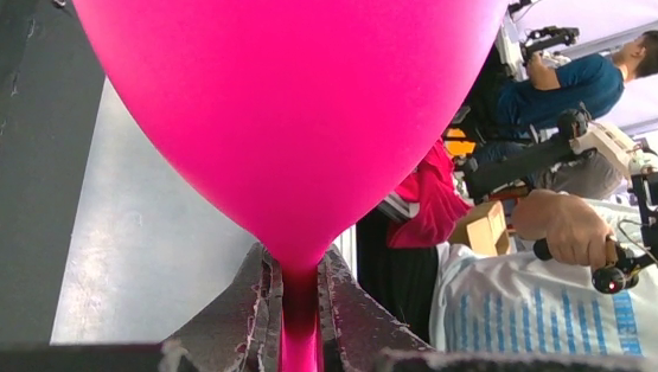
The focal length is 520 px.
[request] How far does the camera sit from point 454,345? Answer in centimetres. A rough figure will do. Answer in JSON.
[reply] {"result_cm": 95}
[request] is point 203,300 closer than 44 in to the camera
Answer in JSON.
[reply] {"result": true}
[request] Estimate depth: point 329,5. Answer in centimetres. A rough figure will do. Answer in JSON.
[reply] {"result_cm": 7}
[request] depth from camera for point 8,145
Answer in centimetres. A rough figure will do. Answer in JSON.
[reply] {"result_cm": 34}
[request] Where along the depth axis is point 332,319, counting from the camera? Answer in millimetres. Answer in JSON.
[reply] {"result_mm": 88}
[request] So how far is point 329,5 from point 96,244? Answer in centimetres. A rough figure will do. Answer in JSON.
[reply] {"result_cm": 38}
